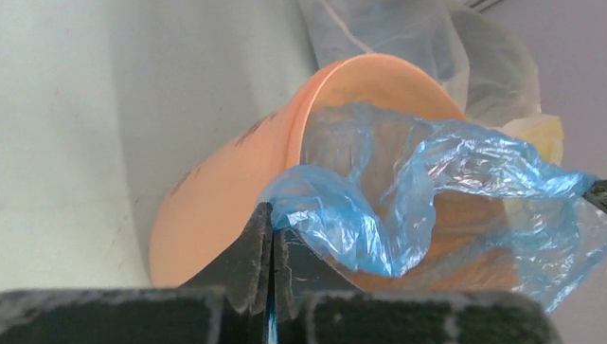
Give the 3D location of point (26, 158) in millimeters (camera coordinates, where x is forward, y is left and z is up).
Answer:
(336, 240, 11)

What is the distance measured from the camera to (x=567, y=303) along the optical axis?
0.810 meters

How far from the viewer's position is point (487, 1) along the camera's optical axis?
89.8 cm

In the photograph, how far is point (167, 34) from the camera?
461 mm

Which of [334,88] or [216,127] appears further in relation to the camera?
[216,127]

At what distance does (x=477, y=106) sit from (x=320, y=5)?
260mm

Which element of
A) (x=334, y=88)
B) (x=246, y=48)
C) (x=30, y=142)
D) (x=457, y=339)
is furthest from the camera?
(x=246, y=48)

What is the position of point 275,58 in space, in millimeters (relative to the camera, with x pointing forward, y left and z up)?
(571, 41, 160)

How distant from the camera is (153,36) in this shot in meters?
0.449

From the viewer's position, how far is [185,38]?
0.478 meters

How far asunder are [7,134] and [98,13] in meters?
0.162

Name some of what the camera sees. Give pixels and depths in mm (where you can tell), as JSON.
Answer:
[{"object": "bag", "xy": [404, 194]}, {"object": "bin", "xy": [224, 194], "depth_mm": 283}]

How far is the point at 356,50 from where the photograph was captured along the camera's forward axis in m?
0.554

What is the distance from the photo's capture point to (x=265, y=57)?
1.838ft

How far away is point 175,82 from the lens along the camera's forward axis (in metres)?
0.453

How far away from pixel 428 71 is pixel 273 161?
380 mm

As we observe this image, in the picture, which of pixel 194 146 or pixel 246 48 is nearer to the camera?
pixel 194 146

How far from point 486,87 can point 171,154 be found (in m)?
0.428
